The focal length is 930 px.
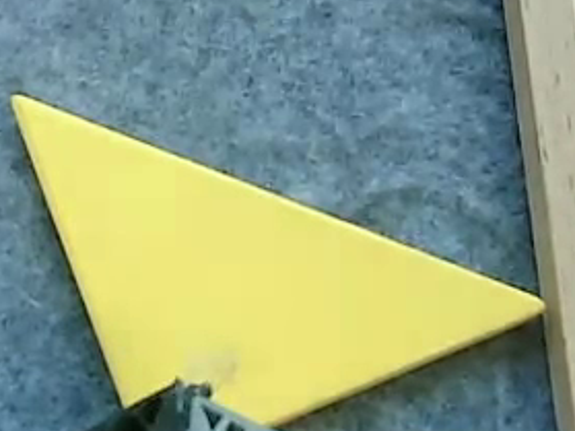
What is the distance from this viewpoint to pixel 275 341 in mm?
143

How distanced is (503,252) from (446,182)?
0.015 meters

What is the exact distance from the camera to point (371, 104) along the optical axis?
0.545 feet

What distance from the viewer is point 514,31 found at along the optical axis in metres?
0.166

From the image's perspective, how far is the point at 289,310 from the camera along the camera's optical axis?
0.144 metres

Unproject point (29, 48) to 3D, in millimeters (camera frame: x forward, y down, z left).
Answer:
(168, -30, 47)

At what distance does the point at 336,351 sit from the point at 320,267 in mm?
14

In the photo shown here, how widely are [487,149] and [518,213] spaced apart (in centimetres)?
1.2

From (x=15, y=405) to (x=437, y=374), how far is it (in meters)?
0.068

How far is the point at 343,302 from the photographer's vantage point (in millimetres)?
145

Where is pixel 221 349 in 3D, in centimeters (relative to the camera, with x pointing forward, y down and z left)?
(14.2, 2.1, 1.0)

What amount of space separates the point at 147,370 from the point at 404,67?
2.80 inches

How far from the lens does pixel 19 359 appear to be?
14.9cm

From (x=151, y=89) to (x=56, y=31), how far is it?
0.069ft

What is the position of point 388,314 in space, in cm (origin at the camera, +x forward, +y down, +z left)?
(14.5, 1.5, -1.6)

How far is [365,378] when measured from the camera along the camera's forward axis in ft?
0.466

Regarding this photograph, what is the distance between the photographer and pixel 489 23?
0.172m

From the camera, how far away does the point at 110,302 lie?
14.4 centimetres
